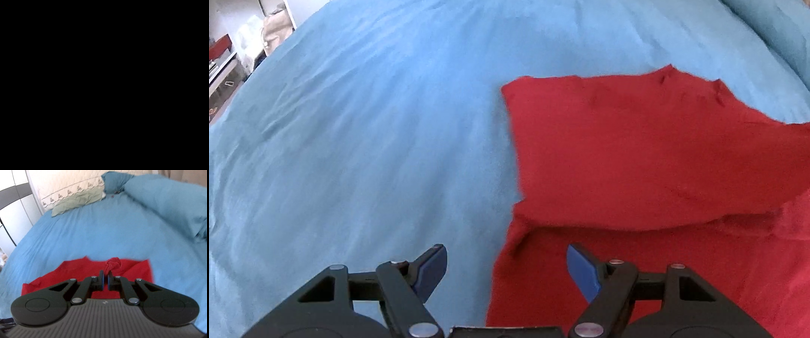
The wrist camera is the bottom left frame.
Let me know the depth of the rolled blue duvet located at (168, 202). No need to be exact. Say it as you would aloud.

two hundred eighty-five millimetres

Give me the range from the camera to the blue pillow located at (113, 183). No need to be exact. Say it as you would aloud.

nine hundred forty millimetres

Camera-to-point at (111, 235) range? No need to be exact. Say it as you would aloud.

four hundred eighteen millimetres

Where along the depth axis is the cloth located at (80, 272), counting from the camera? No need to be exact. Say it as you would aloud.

two hundred sixty-eight millimetres

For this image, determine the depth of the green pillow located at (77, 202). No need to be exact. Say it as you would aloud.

nine hundred twelve millimetres

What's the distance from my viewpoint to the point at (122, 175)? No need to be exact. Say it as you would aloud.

eight hundred ninety-nine millimetres

